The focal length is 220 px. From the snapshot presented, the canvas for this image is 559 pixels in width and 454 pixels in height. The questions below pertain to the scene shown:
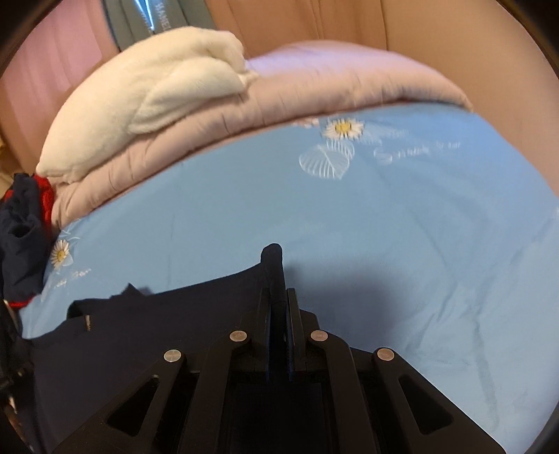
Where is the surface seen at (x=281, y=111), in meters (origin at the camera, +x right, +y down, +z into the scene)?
(0.004, -0.198, 0.292)

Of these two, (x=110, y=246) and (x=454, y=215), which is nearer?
(x=454, y=215)

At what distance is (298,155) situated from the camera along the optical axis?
0.822 feet

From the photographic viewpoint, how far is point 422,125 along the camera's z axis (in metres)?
0.245

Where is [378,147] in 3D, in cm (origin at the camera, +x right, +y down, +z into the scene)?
(12.4, -11.4, 22.9)

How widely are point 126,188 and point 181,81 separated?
0.208 meters

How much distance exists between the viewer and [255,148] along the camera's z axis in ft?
0.920

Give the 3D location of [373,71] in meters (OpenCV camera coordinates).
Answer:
(0.172, -0.306, 0.273)

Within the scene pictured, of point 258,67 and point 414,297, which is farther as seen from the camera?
point 258,67

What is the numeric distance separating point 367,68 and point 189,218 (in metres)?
0.396

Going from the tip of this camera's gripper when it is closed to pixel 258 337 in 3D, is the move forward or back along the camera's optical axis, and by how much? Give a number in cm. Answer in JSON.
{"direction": "back", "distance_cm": 5.0}

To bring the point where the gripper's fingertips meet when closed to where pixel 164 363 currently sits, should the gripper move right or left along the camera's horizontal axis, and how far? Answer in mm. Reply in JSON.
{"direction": "left", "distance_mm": 42}

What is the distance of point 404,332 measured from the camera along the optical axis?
11.5 cm

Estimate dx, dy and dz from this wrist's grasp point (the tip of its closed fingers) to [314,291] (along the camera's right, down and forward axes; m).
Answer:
(0.024, 0.001, 0.021)

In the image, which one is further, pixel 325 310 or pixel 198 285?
pixel 198 285

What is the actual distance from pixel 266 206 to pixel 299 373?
168 millimetres

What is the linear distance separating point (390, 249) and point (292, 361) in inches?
4.88

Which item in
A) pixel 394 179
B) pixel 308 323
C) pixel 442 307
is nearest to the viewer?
pixel 308 323

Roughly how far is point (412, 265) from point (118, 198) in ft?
1.414

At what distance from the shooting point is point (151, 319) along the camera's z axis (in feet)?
0.490

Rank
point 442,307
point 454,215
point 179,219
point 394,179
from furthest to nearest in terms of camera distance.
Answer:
point 179,219 → point 394,179 → point 454,215 → point 442,307

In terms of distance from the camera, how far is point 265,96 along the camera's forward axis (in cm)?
28.0

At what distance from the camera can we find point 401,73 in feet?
0.863

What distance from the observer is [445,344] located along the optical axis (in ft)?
0.326

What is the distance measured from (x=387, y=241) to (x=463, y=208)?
100mm

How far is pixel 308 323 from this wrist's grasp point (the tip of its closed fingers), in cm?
4.0

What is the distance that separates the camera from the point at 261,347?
0.243 ft
